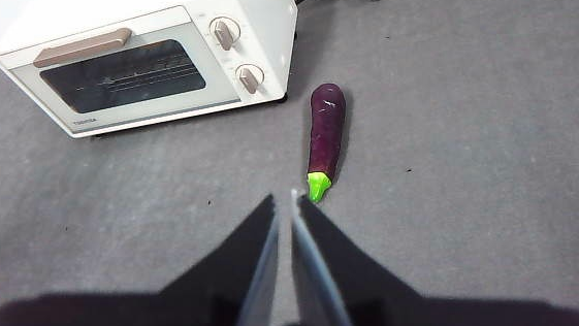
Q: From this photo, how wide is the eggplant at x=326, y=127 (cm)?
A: 3.7 cm.
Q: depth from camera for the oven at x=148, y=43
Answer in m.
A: 0.578 m.
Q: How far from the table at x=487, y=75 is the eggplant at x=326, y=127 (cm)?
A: 20.7 cm.
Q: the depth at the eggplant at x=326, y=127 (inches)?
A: 21.7 in.
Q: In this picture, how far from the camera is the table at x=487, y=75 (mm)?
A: 568 mm.
